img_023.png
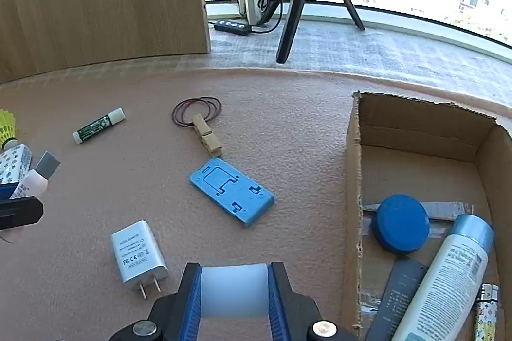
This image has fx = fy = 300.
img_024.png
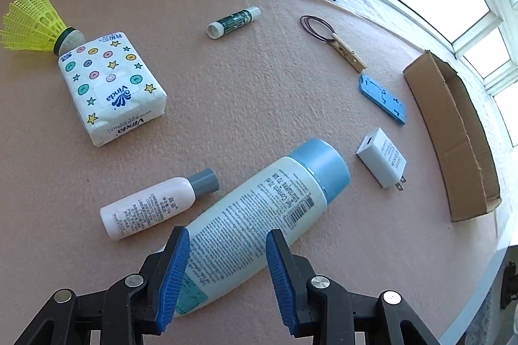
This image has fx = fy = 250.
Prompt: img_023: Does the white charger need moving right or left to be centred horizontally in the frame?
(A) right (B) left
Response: A

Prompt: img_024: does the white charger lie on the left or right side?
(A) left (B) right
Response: B

